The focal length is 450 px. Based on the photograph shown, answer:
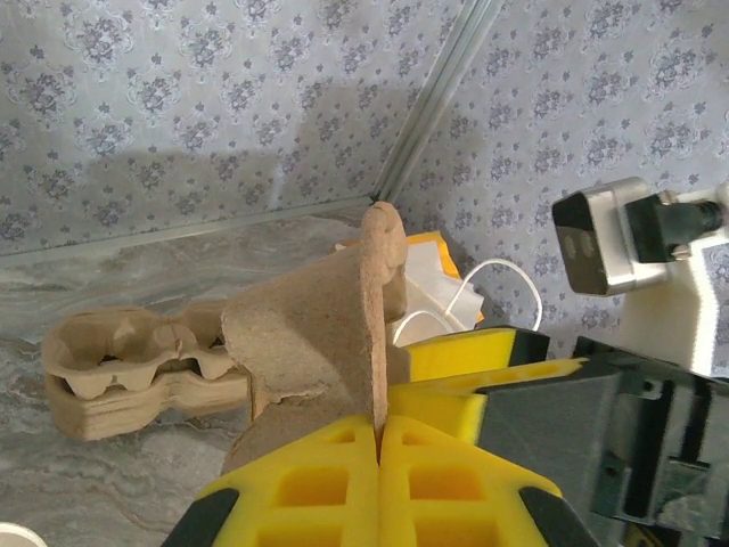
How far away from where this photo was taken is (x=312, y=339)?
0.11 meters

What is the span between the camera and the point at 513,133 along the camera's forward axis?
75.2 centimetres

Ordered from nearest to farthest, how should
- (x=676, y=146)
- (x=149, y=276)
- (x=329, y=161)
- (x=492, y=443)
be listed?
(x=492, y=443)
(x=676, y=146)
(x=149, y=276)
(x=329, y=161)

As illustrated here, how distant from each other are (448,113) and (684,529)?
0.81 meters

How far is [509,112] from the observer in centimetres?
74.7

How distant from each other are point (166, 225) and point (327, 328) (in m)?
0.71

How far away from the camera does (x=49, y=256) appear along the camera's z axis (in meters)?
0.61

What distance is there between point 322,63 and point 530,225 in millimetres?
428

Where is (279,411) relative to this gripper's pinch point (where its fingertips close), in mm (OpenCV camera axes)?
(-26, 2, 29)

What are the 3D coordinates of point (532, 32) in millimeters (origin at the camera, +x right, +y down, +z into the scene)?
(252, -374, 686)

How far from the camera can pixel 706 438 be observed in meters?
0.12

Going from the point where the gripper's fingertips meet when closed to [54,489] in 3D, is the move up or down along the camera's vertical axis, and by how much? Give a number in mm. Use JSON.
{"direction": "down", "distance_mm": 186}

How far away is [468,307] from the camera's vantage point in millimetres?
760

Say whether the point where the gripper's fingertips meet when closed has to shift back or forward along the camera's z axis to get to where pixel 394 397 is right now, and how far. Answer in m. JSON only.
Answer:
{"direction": "forward", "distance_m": 0.049}

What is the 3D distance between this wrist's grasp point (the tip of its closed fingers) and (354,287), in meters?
0.03

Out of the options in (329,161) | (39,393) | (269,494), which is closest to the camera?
(269,494)

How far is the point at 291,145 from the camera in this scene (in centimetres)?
75.4

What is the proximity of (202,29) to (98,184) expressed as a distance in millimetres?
252

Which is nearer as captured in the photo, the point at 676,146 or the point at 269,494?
the point at 269,494

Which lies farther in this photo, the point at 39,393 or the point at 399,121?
the point at 399,121

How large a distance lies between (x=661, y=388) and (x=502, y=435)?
0.05 meters

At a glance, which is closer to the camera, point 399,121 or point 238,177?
point 238,177

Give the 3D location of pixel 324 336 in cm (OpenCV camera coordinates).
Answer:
(-1.1, 1.5, 10.7)

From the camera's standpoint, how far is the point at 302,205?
2.934ft

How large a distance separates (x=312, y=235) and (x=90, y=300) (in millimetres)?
374

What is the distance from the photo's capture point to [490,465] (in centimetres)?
6.9

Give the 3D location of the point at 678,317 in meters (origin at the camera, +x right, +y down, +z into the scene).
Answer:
(0.108, 0.015, 0.155)
